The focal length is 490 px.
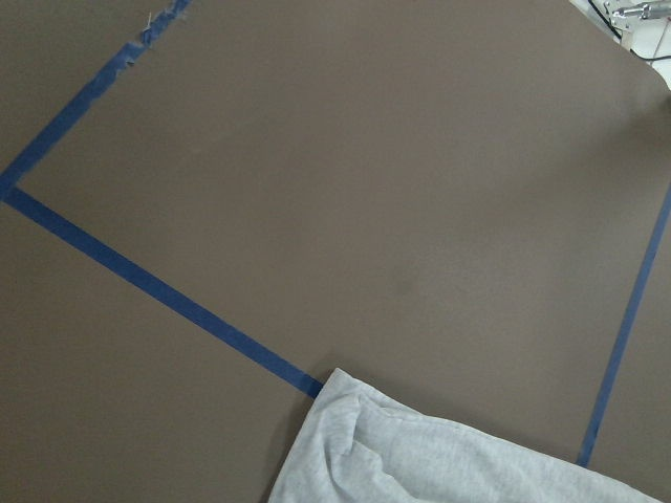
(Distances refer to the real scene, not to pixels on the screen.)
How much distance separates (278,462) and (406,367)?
0.10 metres

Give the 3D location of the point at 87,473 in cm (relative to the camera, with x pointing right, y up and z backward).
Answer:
(-12.5, -11.0, -24.5)

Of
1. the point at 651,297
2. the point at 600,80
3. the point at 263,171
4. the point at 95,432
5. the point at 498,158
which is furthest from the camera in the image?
the point at 600,80

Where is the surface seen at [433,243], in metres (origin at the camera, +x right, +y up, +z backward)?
(0.067, 0.007, -0.336)

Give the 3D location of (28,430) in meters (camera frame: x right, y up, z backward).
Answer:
(-0.152, -0.087, -0.240)

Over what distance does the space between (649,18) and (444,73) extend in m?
0.41

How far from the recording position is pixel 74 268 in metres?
0.26

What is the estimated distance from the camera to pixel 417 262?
32.9 cm

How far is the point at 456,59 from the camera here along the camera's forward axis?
37.5 centimetres

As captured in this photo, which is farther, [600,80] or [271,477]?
[600,80]

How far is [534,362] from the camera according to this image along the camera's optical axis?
1.130 feet

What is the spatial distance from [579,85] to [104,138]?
1.222ft

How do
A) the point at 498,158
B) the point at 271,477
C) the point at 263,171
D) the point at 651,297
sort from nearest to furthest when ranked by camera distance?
the point at 271,477 → the point at 263,171 → the point at 498,158 → the point at 651,297

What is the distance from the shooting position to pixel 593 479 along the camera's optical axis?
0.34 m

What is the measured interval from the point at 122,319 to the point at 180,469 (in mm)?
86

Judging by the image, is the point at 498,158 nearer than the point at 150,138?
No

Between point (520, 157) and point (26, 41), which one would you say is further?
point (520, 157)

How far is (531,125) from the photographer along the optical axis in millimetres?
387

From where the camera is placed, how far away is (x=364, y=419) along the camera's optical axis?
292 mm

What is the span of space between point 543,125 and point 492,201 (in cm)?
8.9

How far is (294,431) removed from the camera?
28.2cm

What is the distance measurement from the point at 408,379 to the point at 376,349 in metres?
0.03

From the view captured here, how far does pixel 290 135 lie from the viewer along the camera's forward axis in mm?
317
